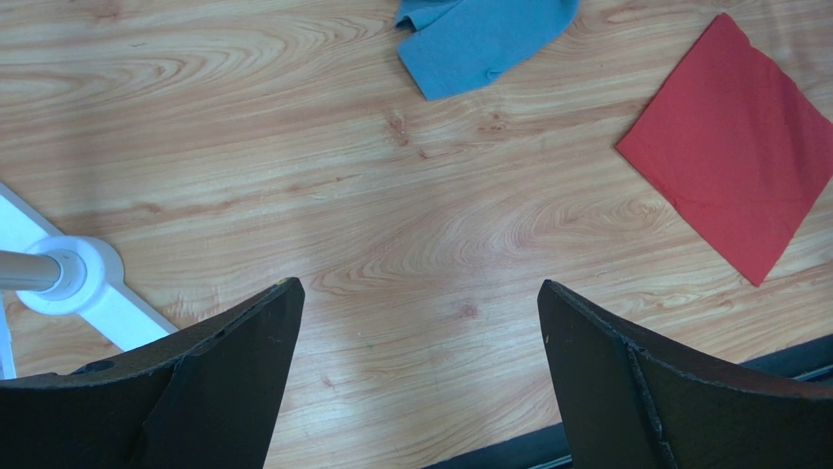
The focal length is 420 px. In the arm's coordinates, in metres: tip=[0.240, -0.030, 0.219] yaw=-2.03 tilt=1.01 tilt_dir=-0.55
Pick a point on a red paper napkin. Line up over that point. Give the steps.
Red paper napkin: pixel (727, 144)
Where the gripper would land: (388, 293)
Offset right in the picture ≈ 0.336 m
Offset up in the picture ≈ 0.149 m
Picture right, in the arm's axes = (cos(yaw), sin(yaw)) = (cos(-2.03), sin(-2.03)) = (-0.443, -0.896)
Picture up, in the arm's axes = (-sin(yaw), cos(yaw)) = (0.896, -0.443)
Move = offset right × picture right + offset up × picture up = 0.336 × (-0.443, -0.896) + 0.149 × (0.896, -0.443) = (-0.015, -0.367) m
New position = tip + move = (0.240, -0.030) + (-0.015, -0.367) = (0.225, -0.397) m
Length of the move = √((-0.015)² + (-0.367)²) = 0.367 m
Lined up already (within 0.02 m)? 0.367 ≥ 0.02, so no
